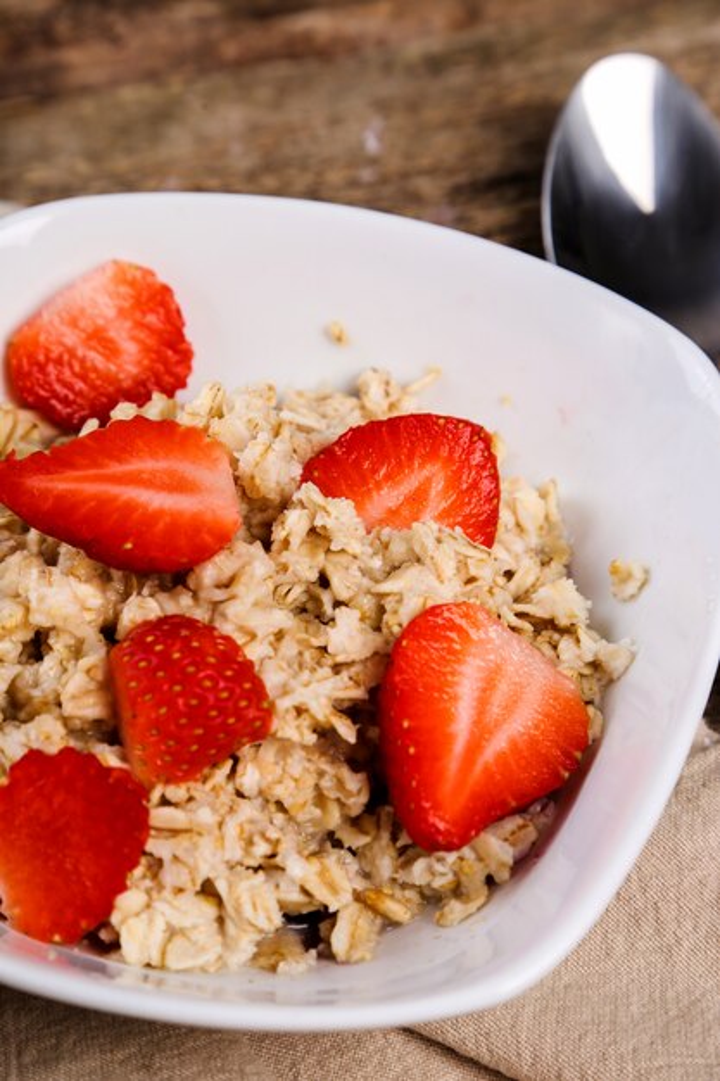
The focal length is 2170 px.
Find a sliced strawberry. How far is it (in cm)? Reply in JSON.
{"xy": [472, 724], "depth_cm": 30.7}
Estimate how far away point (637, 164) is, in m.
0.427
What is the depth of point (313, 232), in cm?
36.0
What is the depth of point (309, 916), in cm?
31.6
